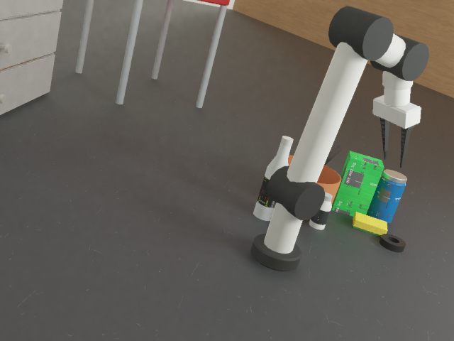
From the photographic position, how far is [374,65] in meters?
1.364

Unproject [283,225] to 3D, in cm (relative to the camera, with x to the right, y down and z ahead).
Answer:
(12.8, 12.5, 129.8)

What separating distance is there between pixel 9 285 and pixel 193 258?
15.78 inches

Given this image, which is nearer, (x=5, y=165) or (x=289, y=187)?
(x=289, y=187)

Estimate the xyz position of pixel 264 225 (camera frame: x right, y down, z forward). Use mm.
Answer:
(101, 146, 1520)

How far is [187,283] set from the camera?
3.841ft

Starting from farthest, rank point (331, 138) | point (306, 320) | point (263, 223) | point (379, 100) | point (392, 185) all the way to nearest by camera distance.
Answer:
point (392, 185), point (263, 223), point (379, 100), point (331, 138), point (306, 320)

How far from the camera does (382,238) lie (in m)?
1.593

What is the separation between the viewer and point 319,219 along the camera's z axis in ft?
5.163

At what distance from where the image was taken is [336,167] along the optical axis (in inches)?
84.58

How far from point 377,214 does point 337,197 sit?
0.132 metres

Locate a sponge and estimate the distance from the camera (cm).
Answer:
(369, 224), 163.7 cm

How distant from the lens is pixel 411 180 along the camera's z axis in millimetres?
2244

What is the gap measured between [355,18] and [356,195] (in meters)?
0.682

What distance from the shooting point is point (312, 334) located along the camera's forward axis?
112.0cm

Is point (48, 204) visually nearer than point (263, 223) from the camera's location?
Yes

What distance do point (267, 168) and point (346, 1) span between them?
4.378m

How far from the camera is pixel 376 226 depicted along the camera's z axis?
1.635m
